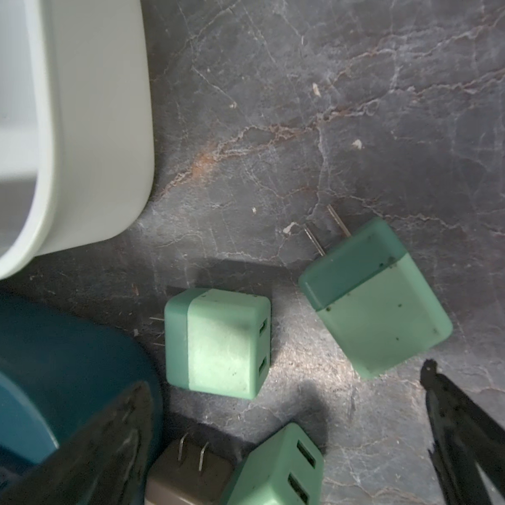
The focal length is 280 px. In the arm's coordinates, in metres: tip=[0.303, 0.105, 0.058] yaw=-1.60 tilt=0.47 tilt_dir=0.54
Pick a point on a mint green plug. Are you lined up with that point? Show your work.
Mint green plug: pixel (217, 323)
Where the gripper would land: (313, 348)
Gap right in the image ≈ -0.039 m
Gap up in the image ≈ 0.017 m
Image right, in the arm's axes = (cos(yaw), sin(yaw)) = (cos(-1.60), sin(-1.60)) = (-0.029, -1.000)
Image up, in the arm's axes = (-sin(yaw), cos(yaw)) = (1.000, -0.029)
Move = gap right × image right + gap up × image up = -0.039 × (-0.029, -1.000) + 0.017 × (1.000, -0.029) = (0.018, 0.039) m
Goal = tip + move = (0.303, 0.105) + (0.018, 0.039) = (0.321, 0.144) m
Distance to move = √(0.018² + 0.039²) = 0.043 m
Lined up (within 0.02 m)? 0.043 ≥ 0.02, so no
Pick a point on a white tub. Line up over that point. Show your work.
White tub: pixel (20, 100)
Where the gripper would land: (313, 348)
Gap right in the image ≈ -0.183 m
Gap up in the image ≈ 0.129 m
Image right, in the arm's axes = (cos(yaw), sin(yaw)) = (cos(-1.60), sin(-1.60)) = (-0.029, -1.000)
Image up, in the arm's axes = (-sin(yaw), cos(yaw)) = (1.000, -0.029)
Move = gap right × image right + gap up × image up = -0.183 × (-0.029, -1.000) + 0.129 × (1.000, -0.029) = (0.134, 0.179) m
Goal = tip + move = (0.303, 0.105) + (0.134, 0.179) = (0.437, 0.284) m
Distance to move = √(0.134² + 0.179²) = 0.224 m
Lined up before the move (within 0.02 m)? 0.224 ≥ 0.02, so no
